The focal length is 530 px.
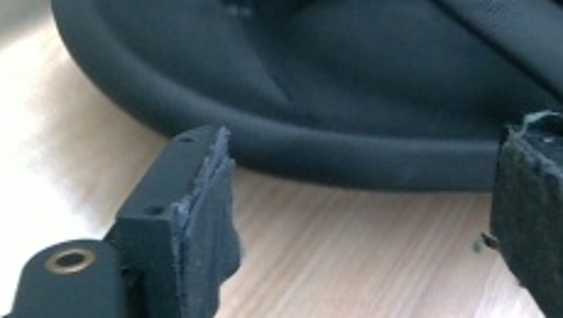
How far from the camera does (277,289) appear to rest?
7.55 inches

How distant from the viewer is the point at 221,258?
0.315ft

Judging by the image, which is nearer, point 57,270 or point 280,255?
point 57,270

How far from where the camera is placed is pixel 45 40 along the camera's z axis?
0.209 m

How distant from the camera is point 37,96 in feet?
0.647

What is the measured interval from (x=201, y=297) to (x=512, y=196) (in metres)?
0.058

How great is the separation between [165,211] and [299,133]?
0.314 ft

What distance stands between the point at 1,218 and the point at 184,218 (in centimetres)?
12.4

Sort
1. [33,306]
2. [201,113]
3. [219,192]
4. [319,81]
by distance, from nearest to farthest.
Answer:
[33,306] < [219,192] < [201,113] < [319,81]

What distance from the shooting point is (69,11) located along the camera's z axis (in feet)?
0.595

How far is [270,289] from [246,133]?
2.38 inches

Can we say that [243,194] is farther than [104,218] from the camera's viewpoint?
Yes

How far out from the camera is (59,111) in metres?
0.197

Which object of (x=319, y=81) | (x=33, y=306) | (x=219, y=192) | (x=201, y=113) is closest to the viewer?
(x=33, y=306)

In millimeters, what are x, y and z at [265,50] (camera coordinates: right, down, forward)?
(-6, -40, 195)

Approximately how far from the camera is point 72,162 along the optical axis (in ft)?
0.623

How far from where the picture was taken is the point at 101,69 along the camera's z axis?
0.173m

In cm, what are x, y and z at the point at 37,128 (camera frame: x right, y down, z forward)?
(-8.6, -1.1, 19.2)

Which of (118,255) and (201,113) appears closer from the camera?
(118,255)

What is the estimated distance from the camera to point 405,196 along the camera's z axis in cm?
22.9

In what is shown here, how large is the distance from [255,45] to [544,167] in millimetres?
129

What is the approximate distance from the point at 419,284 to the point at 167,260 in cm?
15.8

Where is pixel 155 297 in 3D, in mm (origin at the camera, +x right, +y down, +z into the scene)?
(-18, 20, 76)
